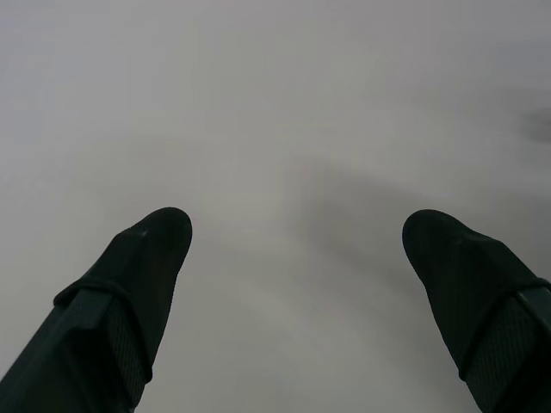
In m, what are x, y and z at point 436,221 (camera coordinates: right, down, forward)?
(0.043, 0.004, 0.090)

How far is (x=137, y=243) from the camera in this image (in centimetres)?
7.2

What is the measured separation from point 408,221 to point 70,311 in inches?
3.48

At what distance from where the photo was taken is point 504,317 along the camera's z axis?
6.3 cm

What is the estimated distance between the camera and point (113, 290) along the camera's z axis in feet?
0.203

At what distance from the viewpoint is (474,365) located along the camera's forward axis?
0.070 m

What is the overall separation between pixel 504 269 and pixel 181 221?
0.079 m

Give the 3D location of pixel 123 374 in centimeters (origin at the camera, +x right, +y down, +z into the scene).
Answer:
(-2.8, 3.1, 6.3)

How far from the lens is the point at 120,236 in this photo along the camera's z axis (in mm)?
75

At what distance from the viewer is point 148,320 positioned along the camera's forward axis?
0.071 m

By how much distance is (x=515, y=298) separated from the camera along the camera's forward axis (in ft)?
0.202

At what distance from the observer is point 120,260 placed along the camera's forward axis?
0.222ft

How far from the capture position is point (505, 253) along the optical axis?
0.070 m

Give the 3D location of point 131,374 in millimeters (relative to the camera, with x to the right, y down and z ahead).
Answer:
(-28, 33, 65)
